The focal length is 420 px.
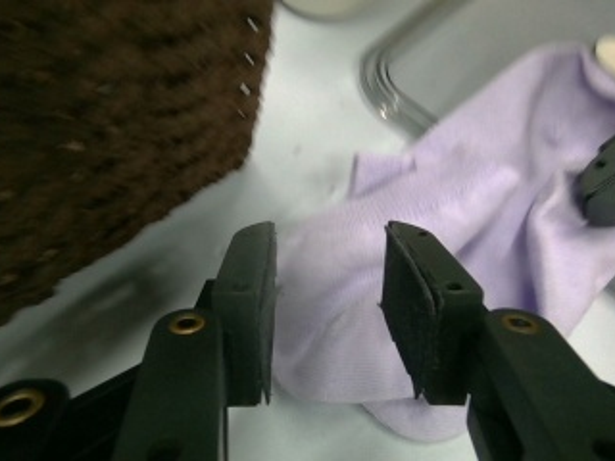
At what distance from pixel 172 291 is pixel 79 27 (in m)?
0.08

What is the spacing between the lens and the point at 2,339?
11.5cm

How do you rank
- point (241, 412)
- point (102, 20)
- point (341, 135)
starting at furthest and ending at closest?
point (341, 135) > point (241, 412) > point (102, 20)

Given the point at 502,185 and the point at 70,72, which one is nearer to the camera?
the point at 70,72

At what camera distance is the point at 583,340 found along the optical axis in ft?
0.53

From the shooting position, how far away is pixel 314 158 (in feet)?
0.56

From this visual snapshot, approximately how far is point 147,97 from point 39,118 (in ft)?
0.08

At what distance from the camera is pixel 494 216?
14.4 centimetres

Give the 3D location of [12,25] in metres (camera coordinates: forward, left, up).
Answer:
(0.060, 0.044, 0.031)

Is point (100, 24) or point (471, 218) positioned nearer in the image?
point (100, 24)

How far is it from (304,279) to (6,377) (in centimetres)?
8.7

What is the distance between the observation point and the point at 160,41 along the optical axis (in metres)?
0.09

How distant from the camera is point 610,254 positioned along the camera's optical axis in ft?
0.52

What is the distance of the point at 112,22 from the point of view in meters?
0.07

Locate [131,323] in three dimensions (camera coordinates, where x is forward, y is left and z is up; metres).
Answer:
(0.125, 0.054, -0.029)

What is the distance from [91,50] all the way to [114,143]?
1.11 inches

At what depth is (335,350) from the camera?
0.394ft
